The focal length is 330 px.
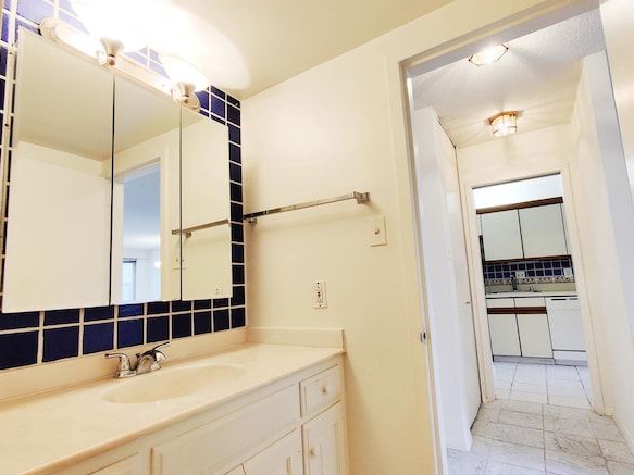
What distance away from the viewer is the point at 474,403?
2453mm

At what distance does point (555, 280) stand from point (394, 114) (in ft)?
13.7

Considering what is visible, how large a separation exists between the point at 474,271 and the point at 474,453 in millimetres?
1421

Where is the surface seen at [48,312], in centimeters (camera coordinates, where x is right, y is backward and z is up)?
(-85, -104, -24)

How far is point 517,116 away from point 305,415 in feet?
8.45

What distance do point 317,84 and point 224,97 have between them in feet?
1.74

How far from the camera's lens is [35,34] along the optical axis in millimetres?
1098

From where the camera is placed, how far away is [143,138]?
1.39 metres

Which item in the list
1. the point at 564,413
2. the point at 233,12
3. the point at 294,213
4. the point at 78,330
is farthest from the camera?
the point at 564,413

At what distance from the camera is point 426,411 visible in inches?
47.4

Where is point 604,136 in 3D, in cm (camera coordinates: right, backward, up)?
(159, -182, 56)

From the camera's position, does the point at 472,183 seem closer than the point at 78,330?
No

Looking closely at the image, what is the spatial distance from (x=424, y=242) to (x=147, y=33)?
144 centimetres

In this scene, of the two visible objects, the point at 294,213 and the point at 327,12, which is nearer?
the point at 327,12

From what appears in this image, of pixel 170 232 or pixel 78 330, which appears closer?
pixel 78 330

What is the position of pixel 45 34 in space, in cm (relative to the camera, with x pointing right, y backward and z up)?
(-91, -113, 68)

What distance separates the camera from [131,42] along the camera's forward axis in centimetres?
129

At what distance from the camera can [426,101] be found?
2.25 meters

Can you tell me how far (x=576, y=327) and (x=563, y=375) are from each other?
64cm

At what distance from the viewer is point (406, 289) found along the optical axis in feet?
4.25

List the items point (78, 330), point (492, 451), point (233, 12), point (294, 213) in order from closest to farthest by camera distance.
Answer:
point (78, 330), point (233, 12), point (294, 213), point (492, 451)

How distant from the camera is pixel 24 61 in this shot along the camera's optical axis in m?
1.07

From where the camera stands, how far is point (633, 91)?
77cm
